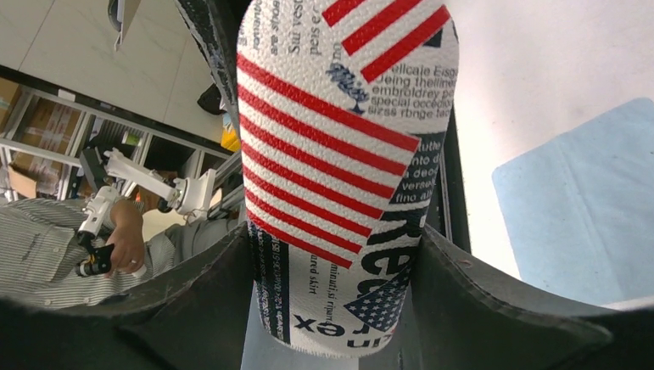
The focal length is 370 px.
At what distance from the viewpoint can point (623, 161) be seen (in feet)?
0.875

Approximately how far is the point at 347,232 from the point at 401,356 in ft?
0.120

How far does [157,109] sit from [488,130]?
259.0cm

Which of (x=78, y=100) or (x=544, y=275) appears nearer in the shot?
(x=544, y=275)

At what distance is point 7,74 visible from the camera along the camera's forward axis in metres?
2.107

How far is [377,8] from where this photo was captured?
8.4 centimetres

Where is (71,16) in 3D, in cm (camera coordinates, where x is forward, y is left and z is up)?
(230.2, 161.3, 106.3)

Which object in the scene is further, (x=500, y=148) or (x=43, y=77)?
(x=43, y=77)

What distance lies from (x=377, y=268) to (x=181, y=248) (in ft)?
3.361

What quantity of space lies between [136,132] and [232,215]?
6.549 ft

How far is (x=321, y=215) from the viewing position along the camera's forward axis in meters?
0.107

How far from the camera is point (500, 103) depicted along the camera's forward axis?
0.370 metres

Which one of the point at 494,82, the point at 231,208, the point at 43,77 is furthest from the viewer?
the point at 43,77

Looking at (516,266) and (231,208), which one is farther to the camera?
(231,208)

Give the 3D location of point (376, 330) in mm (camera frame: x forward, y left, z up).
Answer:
(126, -17, -51)

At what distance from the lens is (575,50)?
0.321m

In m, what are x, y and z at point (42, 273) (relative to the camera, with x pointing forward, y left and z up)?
(0.932, 0.727, -0.226)

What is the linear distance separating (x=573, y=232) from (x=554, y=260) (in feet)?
0.086

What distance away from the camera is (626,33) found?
0.290 meters

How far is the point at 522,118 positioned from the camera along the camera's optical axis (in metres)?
0.344

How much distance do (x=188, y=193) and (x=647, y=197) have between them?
0.997 m

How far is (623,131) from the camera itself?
272 mm

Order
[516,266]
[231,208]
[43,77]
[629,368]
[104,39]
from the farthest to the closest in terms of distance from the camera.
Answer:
[104,39] → [43,77] → [231,208] → [516,266] → [629,368]
